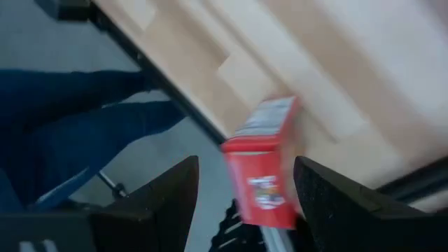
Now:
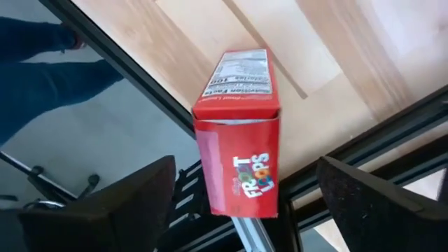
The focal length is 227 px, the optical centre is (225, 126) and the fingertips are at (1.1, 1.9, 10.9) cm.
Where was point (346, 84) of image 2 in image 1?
[375, 134]
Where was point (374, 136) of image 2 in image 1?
[402, 186]
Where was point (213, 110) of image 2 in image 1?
[235, 146]
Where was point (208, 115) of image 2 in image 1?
[232, 149]
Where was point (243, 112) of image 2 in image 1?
[254, 147]
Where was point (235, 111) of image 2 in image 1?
[249, 146]
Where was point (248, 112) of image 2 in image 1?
[257, 147]
